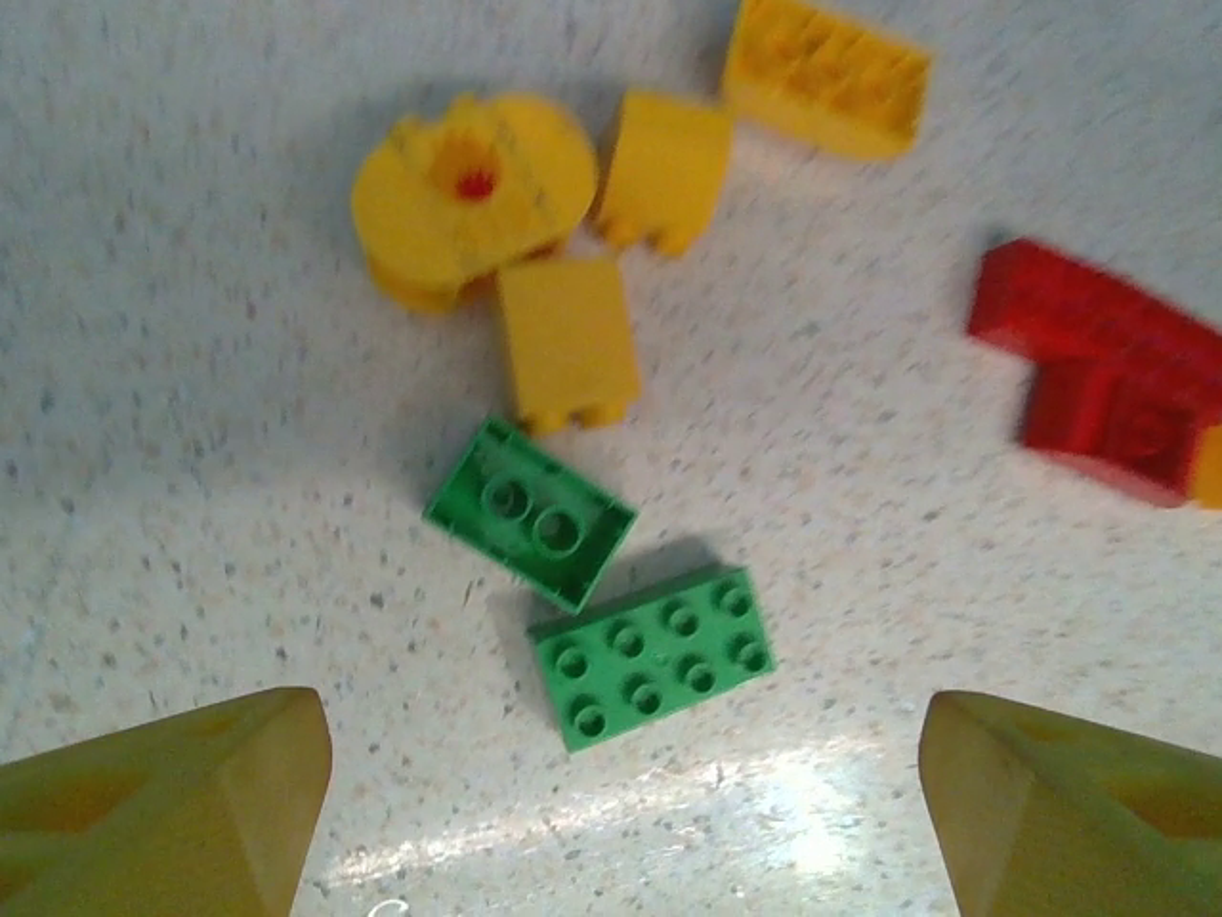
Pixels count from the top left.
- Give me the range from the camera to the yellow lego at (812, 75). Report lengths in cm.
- 22.2 cm
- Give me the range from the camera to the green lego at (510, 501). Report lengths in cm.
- 19.9 cm
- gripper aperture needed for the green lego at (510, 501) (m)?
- 0.031 m
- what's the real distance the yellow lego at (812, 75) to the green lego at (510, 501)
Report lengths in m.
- 0.156 m
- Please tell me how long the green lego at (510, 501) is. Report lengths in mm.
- 47 mm
